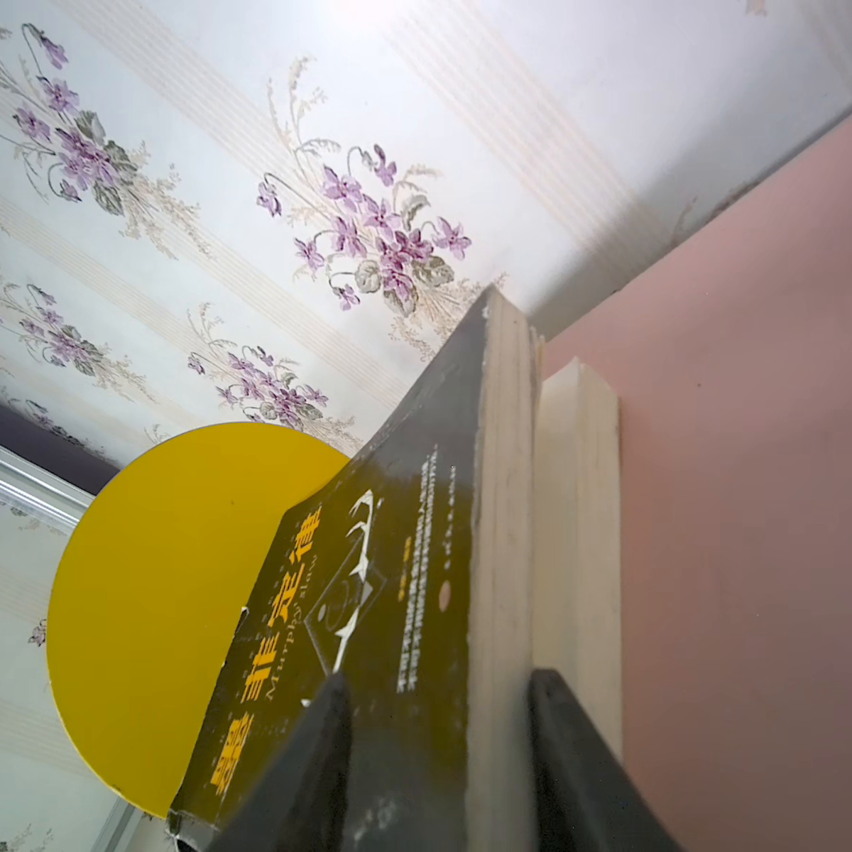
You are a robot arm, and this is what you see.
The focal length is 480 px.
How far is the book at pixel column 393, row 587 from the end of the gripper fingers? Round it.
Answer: Roughly 3 cm.
